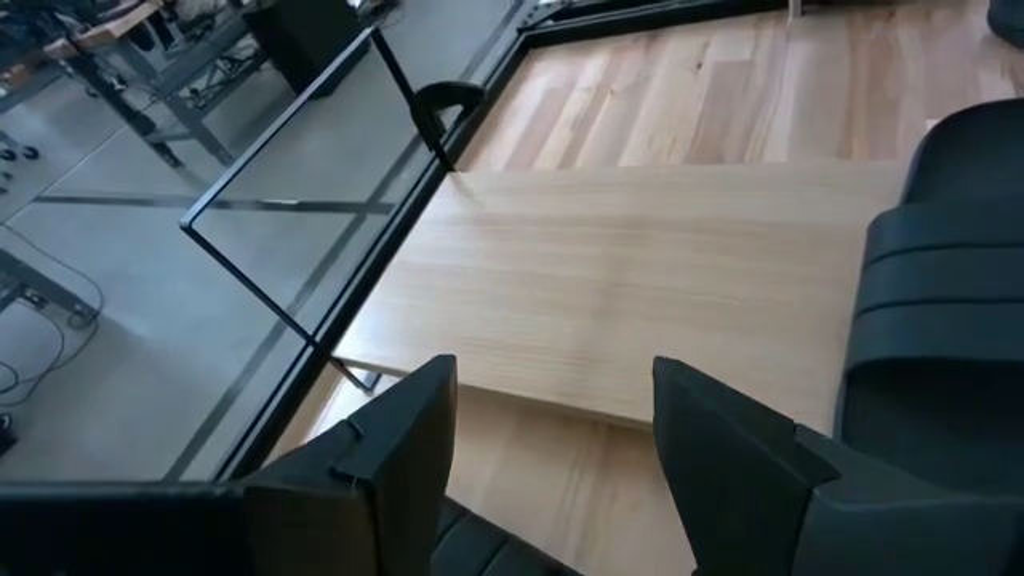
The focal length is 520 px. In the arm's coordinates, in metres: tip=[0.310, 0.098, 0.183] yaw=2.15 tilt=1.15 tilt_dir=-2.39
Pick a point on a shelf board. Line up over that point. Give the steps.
Shelf board: pixel (642, 304)
Where the gripper would land: below the image
Error right in the image: about 0.013 m
Error up in the image: about 0.148 m
Image right, in the arm's axes = (cos(yaw), sin(yaw)) = (cos(2.15), sin(2.15)) = (-0.547, 0.837)
Image up, in the arm's axes = (-sin(yaw), cos(yaw)) = (-0.837, -0.547)
Move = error right * image right + error up * image up = 0.013 * (-0.547, 0.837) + 0.148 * (-0.837, -0.547) = (-0.131, -0.070) m
Goal = tip + move = (0.310, 0.098) + (-0.131, -0.070) = (0.179, 0.028) m
Distance to move = sqrt((-0.131)^2 + (-0.070)^2) = 0.149 m
Lined up already (within 0.02 m)? 0.149 >= 0.02, so no
